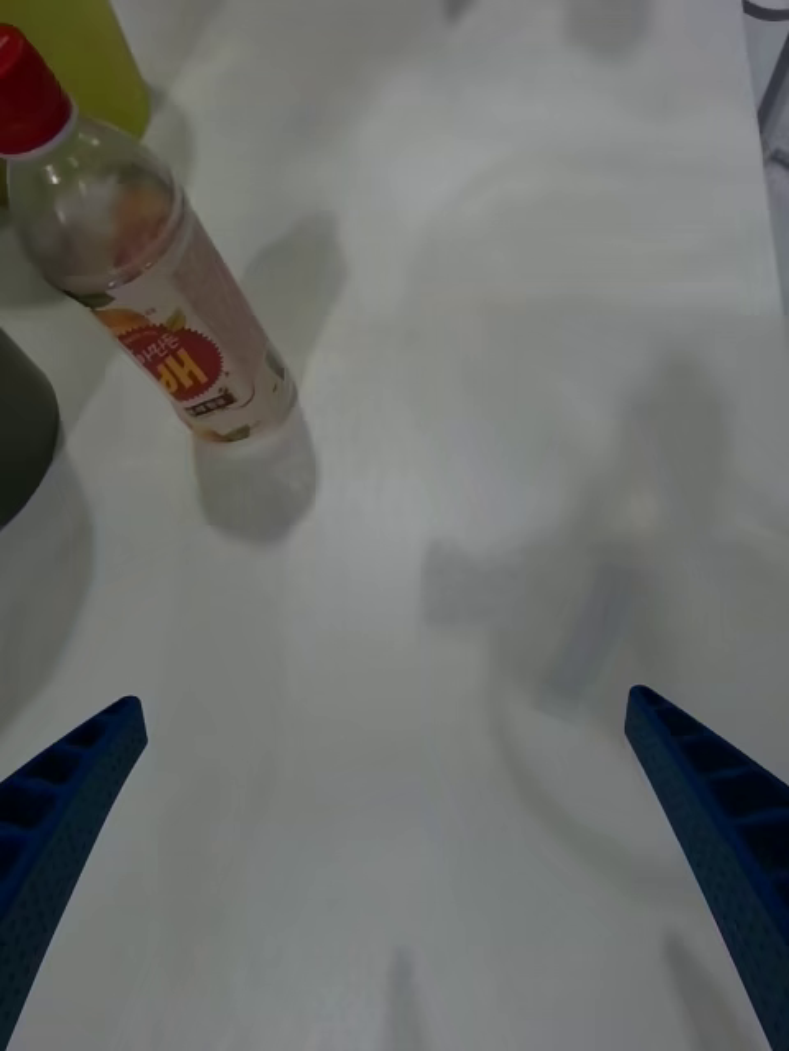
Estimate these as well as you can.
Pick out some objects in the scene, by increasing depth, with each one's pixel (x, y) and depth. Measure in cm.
- plastic bottle: [101, 217]; 23.4 cm
- yellow-green container: [84, 43]; 41.6 cm

